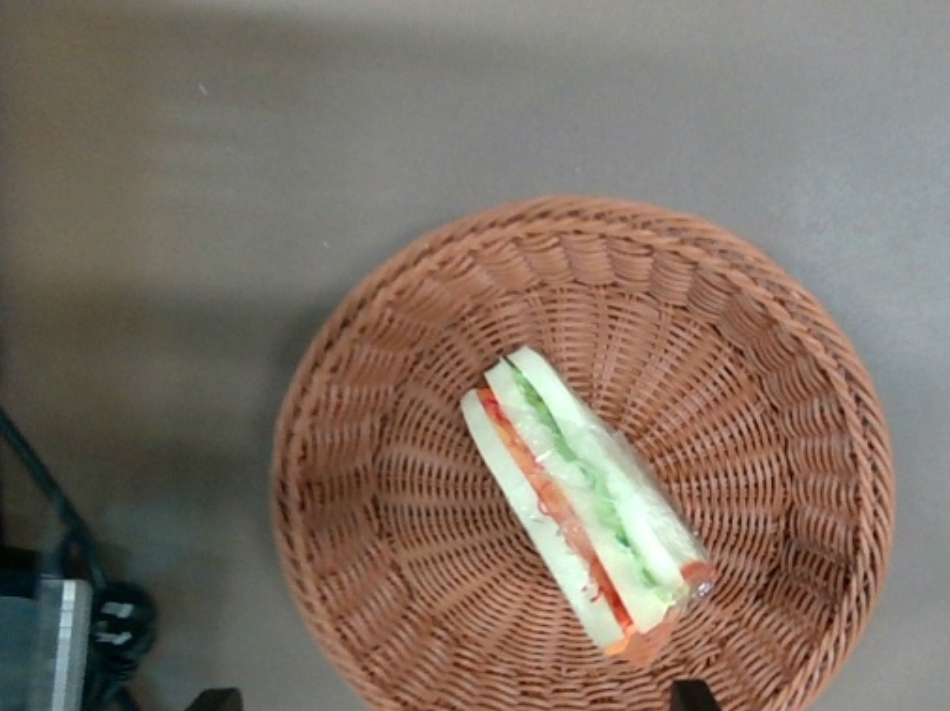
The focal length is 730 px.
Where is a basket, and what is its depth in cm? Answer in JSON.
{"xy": [355, 550], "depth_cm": 38.3}
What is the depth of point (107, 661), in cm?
40.8
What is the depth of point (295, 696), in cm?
43.7
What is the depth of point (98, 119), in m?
0.368
